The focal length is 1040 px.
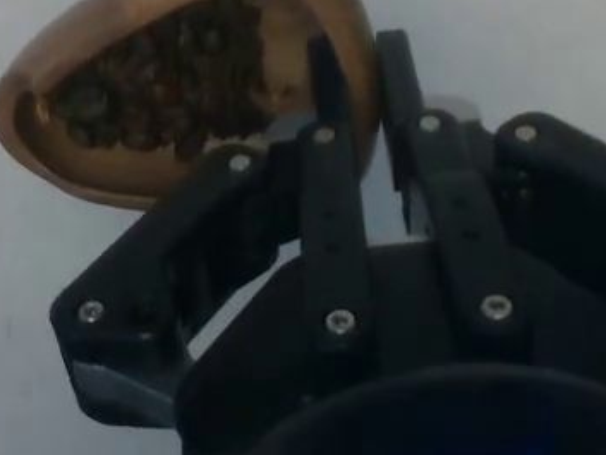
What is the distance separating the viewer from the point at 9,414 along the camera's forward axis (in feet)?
1.712

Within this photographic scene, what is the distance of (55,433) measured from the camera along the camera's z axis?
20.76 inches

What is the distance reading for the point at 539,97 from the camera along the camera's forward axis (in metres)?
0.420

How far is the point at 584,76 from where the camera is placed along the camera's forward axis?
0.415 meters

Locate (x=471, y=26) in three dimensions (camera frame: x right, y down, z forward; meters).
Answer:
(0.064, -0.077, 0.406)

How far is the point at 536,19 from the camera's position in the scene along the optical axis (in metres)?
0.404

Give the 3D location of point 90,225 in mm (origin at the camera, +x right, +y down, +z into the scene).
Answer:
(-95, -1, 460)

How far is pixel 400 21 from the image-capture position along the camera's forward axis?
0.406m

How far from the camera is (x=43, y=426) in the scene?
0.525 m

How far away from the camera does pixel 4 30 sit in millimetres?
414

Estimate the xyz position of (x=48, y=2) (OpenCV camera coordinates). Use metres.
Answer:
(-0.100, -0.089, 0.407)

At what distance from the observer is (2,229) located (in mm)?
464
